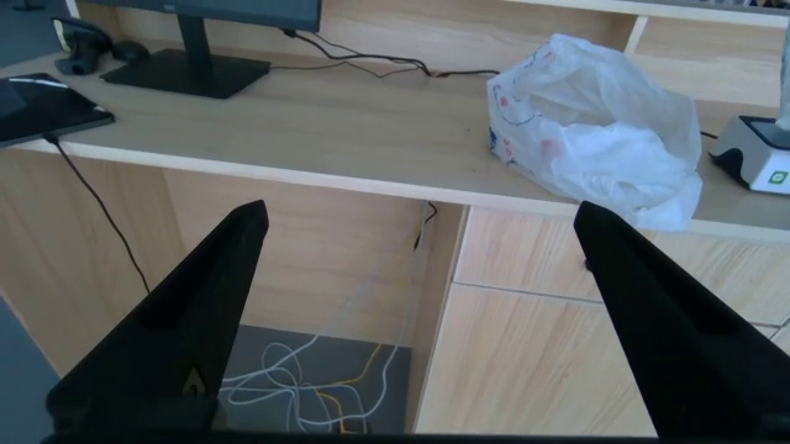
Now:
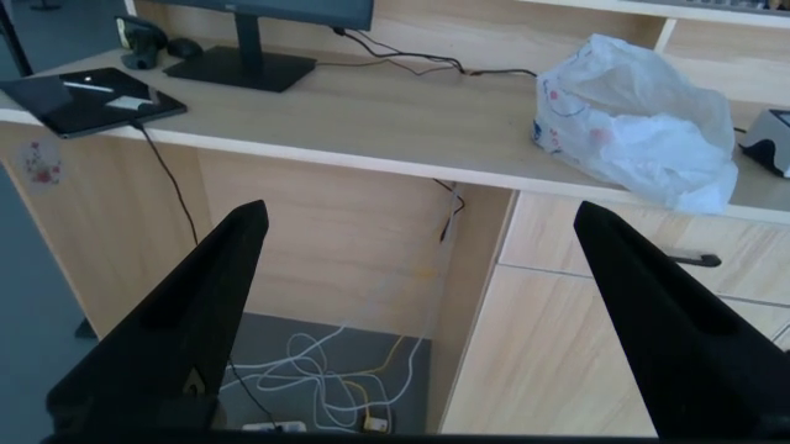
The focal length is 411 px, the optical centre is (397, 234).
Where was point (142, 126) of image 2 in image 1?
[57, 139]
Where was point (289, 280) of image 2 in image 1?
[262, 289]
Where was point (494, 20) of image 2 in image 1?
[459, 19]
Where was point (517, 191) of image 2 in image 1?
[468, 207]
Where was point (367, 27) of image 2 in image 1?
[316, 29]
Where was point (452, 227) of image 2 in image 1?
[424, 235]
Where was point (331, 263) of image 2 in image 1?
[304, 271]
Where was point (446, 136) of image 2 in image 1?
[396, 145]
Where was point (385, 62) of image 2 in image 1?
[343, 64]
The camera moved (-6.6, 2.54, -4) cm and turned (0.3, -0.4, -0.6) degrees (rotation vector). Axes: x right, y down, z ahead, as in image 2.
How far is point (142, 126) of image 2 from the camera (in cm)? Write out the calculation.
Same point in image 1: (57, 139)
Lens distortion: small
Corrected for the turn = (57, 139) rotated by (-0.3, 0.4, 0.6) degrees = (63, 138)
Disparity in x = 63 − 142 = -79 px
Pixels from centre = 63 − 397 = -334 px
Depth = (focal length × move right − pixels from centre × move ahead) ÷ disparity = (411 × (-6.6) − (-334) × (-4)) ÷ (-79) = (-2712.6 − 1336) ÷ (-79) = -4048.6 ÷ (-79) = 51.2 cm
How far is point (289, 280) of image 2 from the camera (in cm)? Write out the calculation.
Same point in image 1: (262, 289)
Lens distortion: small
Corrected for the turn = (262, 289) rotated by (-0.3, 0.4, 0.6) degrees = (264, 290)
Disparity in x = 264 − 289 = -25 px
Pixels from centre = 264 − 397 = -133 px
Depth = (focal length × move right − pixels from centre × move ahead) ÷ disparity = (411 × (-6.6) − (-133) × (-4)) ÷ (-25) = (-2712.6 − 532) ÷ (-25) = -3244.6 ÷ (-25) = 129.8 cm
